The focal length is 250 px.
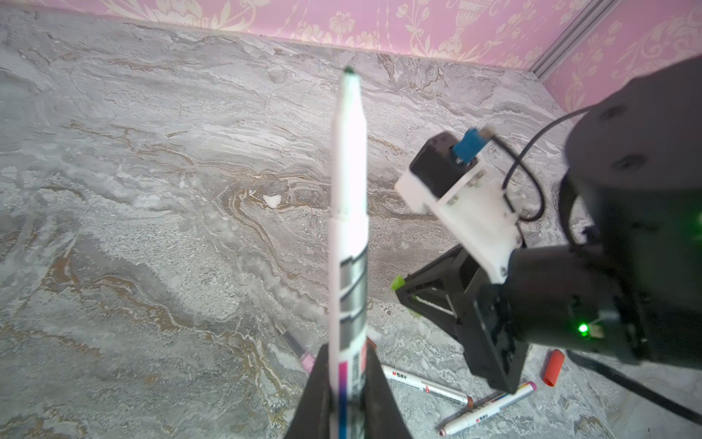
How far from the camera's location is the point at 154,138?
0.986ft

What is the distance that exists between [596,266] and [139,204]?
0.379 m

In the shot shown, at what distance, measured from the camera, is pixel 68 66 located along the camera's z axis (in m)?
0.314

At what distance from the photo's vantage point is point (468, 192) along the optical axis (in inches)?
6.75

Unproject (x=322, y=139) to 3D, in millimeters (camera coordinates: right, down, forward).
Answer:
(-38, -107, 368)

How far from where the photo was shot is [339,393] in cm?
6.7

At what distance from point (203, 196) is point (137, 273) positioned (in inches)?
3.72

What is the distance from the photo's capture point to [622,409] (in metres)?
0.300

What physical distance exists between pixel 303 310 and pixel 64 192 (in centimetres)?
26.7

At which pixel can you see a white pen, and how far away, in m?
[348, 213], 0.057 m

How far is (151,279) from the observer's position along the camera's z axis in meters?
0.235

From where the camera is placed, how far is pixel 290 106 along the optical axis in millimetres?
382

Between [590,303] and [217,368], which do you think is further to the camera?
[217,368]

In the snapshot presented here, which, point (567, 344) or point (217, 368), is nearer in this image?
point (567, 344)

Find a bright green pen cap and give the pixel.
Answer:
(397, 281)

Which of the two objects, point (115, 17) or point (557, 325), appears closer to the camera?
point (557, 325)

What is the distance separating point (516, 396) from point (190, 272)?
14.40 inches

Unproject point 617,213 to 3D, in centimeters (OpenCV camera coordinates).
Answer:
(9.3, -0.1, 8.5)

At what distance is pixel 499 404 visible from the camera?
26.2cm
